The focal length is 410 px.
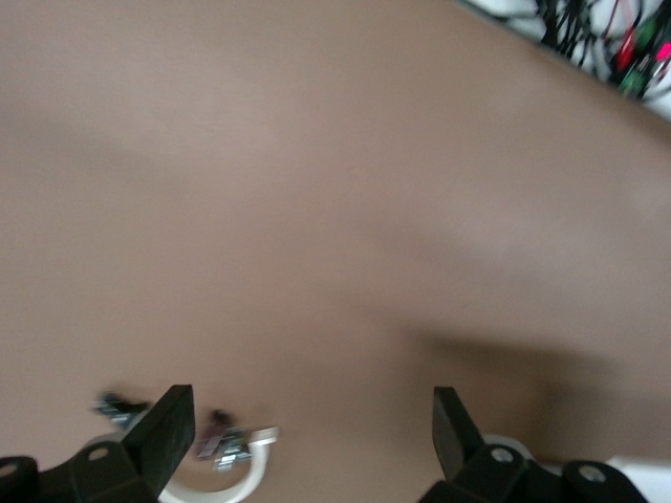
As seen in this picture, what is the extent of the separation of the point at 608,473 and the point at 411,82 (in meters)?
0.454

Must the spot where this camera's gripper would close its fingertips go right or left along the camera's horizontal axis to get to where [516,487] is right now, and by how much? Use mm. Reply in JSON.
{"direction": "right", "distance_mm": 52}

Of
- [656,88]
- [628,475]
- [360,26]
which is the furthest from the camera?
[628,475]

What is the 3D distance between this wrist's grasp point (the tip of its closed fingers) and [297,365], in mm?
382

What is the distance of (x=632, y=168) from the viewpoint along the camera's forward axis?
1.654 ft

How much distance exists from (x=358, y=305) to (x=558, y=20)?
411 millimetres

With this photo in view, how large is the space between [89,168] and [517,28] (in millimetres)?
526

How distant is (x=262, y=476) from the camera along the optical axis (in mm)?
566

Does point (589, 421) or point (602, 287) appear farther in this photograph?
point (589, 421)

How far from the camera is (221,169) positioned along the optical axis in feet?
1.574

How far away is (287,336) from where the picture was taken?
526 millimetres

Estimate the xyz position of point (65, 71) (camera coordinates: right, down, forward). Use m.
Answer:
(-0.305, -0.206, 0.450)

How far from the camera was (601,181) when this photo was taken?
50.5cm

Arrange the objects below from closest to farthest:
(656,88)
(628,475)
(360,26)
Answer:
(360,26), (656,88), (628,475)

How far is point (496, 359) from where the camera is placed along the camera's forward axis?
0.547 m

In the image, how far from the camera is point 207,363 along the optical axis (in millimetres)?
529

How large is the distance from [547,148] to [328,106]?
0.891ft

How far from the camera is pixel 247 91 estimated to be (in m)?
0.464

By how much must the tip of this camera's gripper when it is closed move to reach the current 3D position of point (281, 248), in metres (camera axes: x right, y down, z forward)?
(-0.060, -0.071, 0.339)

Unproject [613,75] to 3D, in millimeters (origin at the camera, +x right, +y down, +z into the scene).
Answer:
(329, -216, 482)

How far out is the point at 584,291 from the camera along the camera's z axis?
53.4cm

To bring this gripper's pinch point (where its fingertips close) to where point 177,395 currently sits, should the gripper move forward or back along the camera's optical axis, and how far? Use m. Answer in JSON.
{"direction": "back", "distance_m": 0.024}

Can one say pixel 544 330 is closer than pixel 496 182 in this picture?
No

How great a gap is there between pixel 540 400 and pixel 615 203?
0.283m

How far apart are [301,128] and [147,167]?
187 millimetres

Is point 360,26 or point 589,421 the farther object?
point 589,421

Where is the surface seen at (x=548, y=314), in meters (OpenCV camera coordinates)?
(0.279, 0.078, 0.538)
